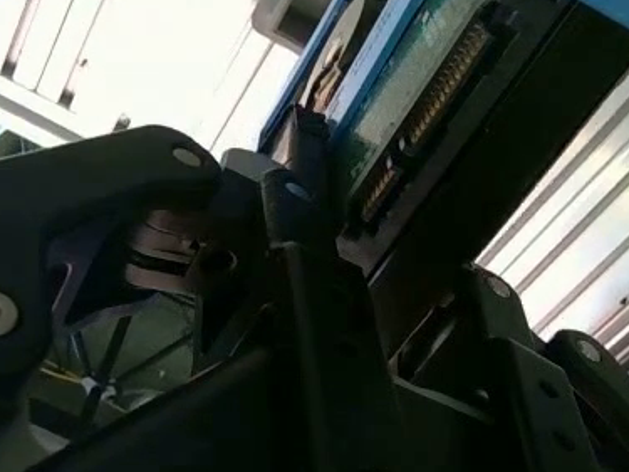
The depth gap between the point at <52, 236> and the farther point at <557, 323> is 45 cm.
Subtracting the depth of the point at <99, 464> from that of the point at <415, 172> gives 6 cm.
The point at <410, 220> is farther from the camera than the point at <19, 175> by 4 cm.
The scene depth at the point at <574, 351> is 12 cm.
